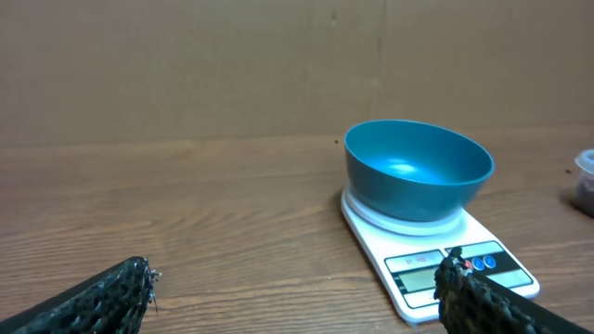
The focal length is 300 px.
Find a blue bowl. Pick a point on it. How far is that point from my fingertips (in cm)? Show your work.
Where the fingertips would meet: at (295, 274), depth ≈ 9.5 cm
Blue bowl: at (419, 167), depth ≈ 42.8 cm
Forward = object depth - fingertip depth = 42.8 - 9.5 = 33.3 cm
Right of the fingertips ≈ 17.4 cm
Down from the fingertips ≈ -3.4 cm
Straight-line distance = √(forward² + right² + down²) = √(33.3² + 17.4² + (-3.4)²) = 37.7 cm
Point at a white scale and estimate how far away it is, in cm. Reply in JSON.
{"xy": [406, 246], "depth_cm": 32.3}
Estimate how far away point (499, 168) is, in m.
0.538
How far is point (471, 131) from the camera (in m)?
0.697
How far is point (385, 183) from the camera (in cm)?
30.7
